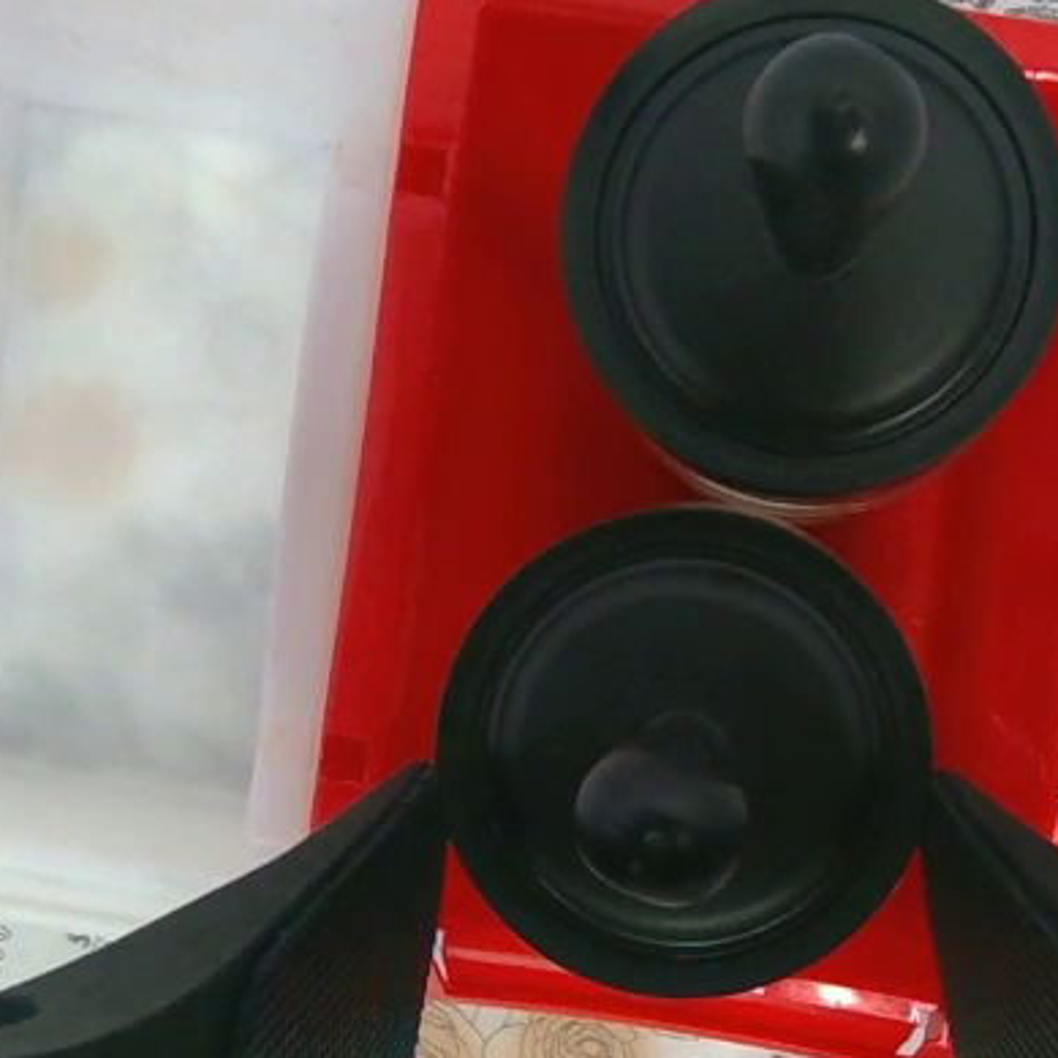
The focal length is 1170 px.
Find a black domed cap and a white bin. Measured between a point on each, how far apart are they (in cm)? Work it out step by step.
Black domed cap: at (686, 722), depth ≈ 12.1 cm
White bin: at (14, 213), depth ≈ 25.1 cm
Gap in the image plane ≈ 17.9 cm
Depth gap = 25.1 - 12.1 = 13.0 cm
Straight-line distance = sqrt(gap in the image plane^2 + depth gap^2) = sqrt(17.9^2 + 13.0^2) = 22.1 cm
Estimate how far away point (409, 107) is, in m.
0.171
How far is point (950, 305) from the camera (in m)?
0.137
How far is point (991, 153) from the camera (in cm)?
13.5
